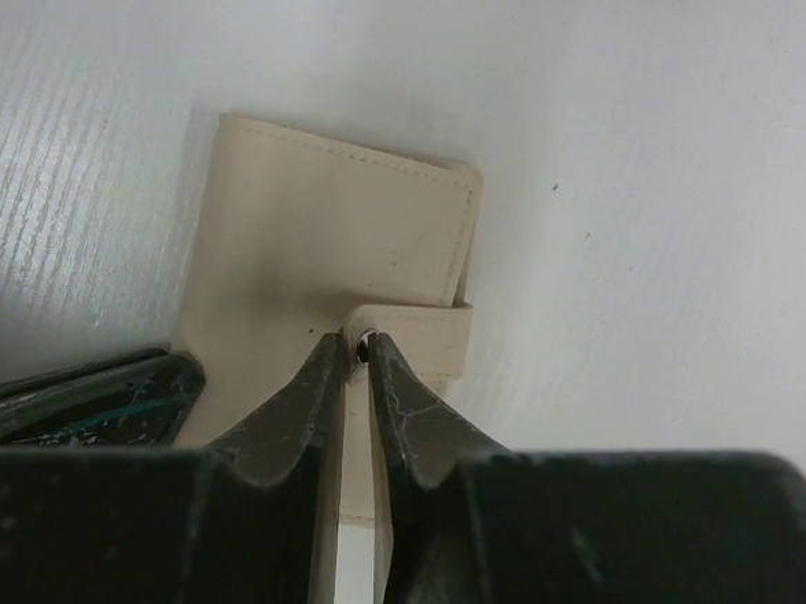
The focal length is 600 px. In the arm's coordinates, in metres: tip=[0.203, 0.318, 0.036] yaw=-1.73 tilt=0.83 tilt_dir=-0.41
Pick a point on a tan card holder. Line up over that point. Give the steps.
Tan card holder: at (337, 220)
Going straight down, the gripper lands at: (331, 324)
Offset right in the picture ≈ -0.001 m
Offset up in the picture ≈ 0.030 m
Picture right, in the arm's axes = (cos(yaw), sin(yaw)) = (cos(-1.73), sin(-1.73)) = (-0.159, -0.987)
Picture up, in the arm's axes = (-sin(yaw), cos(yaw)) = (0.987, -0.159)
Move = offset right × picture right + offset up × picture up = -0.001 × (-0.159, -0.987) + 0.030 × (0.987, -0.159) = (0.030, -0.004) m
New position = tip + move = (0.203, 0.318) + (0.030, -0.004) = (0.233, 0.314) m
Length of the move = √(0.030² + (-0.004)²) = 0.030 m
Lined up before the move (within 0.02 m)? 0.030 ≥ 0.02, so no
